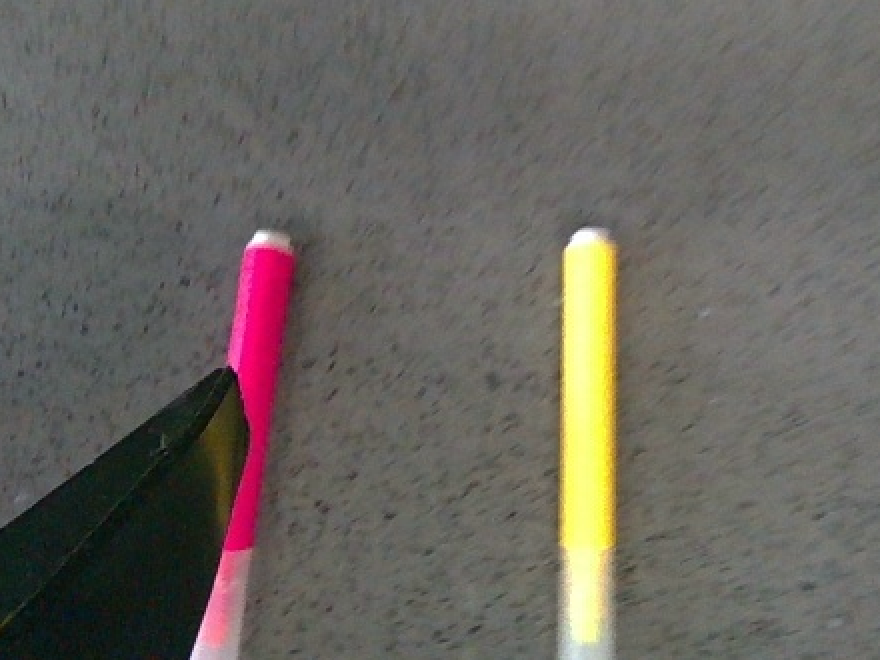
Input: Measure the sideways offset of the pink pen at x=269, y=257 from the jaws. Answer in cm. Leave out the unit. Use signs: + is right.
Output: -8.1
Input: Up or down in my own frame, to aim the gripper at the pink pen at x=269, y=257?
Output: down
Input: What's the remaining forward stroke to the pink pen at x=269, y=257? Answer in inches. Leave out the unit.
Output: 5.5
